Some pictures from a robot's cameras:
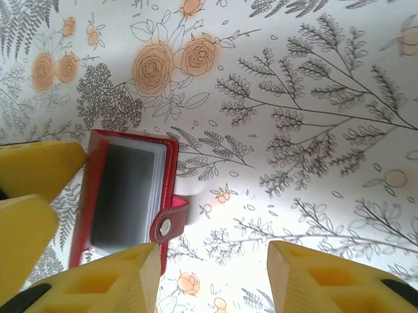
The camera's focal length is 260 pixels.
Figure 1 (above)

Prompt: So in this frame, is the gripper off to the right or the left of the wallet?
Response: right

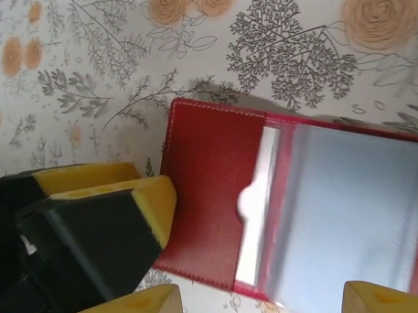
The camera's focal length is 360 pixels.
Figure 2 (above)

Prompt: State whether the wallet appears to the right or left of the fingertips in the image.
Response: right

